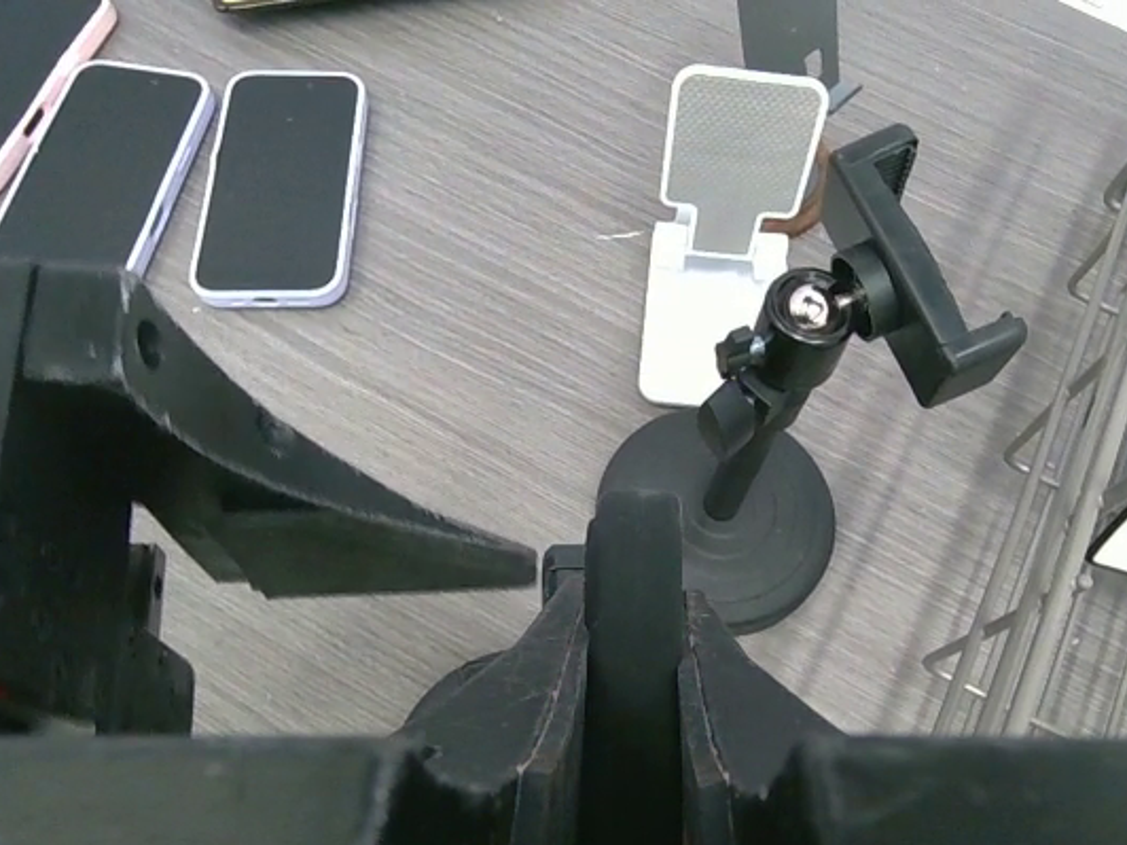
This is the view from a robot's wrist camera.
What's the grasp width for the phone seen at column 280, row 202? 0.077 m.
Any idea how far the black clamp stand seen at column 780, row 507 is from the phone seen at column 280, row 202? 0.301 m.
